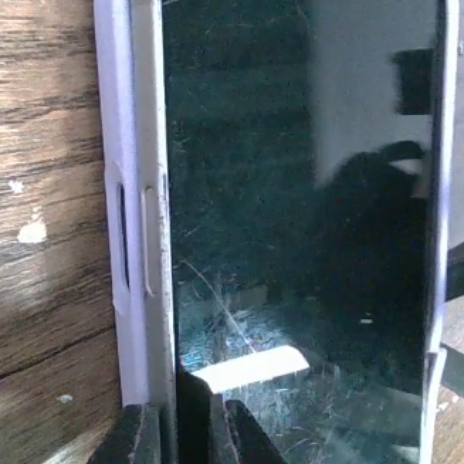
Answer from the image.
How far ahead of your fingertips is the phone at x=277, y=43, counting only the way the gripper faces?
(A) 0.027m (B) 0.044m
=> (A)
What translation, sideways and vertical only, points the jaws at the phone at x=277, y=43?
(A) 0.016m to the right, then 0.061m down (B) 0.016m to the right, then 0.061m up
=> (B)
